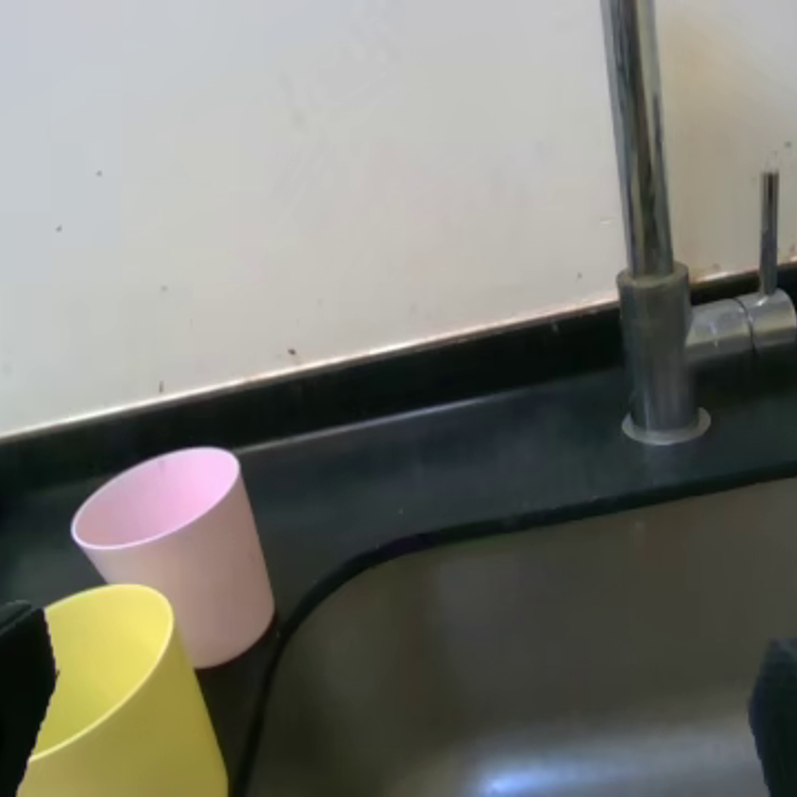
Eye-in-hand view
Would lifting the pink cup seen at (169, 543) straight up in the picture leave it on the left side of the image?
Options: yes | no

yes

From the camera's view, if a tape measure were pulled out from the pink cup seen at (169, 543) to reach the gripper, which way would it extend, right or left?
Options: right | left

right

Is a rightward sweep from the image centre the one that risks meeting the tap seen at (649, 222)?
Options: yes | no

yes

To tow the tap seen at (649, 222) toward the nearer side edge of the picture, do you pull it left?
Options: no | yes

no

